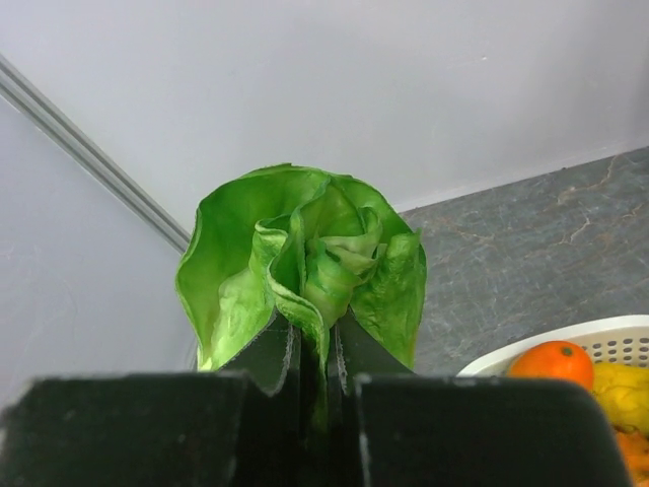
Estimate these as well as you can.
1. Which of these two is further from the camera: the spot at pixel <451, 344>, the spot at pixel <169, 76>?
The spot at pixel <169, 76>.
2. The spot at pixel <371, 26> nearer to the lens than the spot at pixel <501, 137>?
Yes.
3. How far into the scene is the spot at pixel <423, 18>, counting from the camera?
0.465 m.
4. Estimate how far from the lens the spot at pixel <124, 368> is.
0.644 m.
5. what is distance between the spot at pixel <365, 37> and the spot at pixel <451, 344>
0.393 m.
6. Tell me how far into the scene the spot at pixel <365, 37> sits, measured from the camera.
0.488 m.
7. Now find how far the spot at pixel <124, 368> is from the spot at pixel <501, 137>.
0.687 m.
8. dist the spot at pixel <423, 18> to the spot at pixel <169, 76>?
0.349 m.
